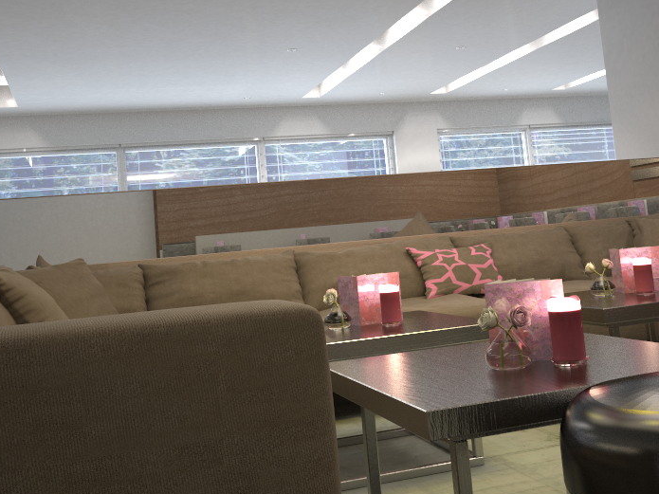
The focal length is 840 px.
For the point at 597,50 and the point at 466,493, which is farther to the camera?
the point at 597,50

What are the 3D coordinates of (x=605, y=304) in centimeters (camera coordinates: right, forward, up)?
(88, 269, -18)

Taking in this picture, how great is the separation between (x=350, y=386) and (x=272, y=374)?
90 centimetres

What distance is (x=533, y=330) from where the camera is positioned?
171 centimetres

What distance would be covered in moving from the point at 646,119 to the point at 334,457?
17.7ft

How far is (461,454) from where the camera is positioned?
4.67 feet

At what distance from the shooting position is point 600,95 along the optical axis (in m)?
12.0

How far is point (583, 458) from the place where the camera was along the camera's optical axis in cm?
115

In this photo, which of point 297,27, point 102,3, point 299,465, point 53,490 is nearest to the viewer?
point 53,490

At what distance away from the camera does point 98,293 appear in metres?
3.41

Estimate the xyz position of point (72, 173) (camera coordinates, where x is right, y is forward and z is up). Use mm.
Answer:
(-3105, 10203, 899)

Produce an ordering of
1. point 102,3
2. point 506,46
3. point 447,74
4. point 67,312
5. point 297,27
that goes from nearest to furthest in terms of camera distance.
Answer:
1. point 67,312
2. point 102,3
3. point 297,27
4. point 506,46
5. point 447,74

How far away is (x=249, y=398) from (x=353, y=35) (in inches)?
266

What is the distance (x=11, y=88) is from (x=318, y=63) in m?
3.07

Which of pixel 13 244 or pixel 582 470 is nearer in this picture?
pixel 582 470

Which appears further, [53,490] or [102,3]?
[102,3]

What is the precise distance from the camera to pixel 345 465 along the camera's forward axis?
2.69m

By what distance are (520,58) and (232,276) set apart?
6115 mm

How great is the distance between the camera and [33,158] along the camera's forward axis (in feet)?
33.1

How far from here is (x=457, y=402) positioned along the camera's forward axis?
1.37 meters

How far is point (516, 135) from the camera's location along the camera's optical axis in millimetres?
11710

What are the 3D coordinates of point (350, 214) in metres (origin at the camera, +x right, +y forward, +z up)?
(0.10, 4.20, 0.16)

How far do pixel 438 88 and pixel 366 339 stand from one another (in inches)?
329
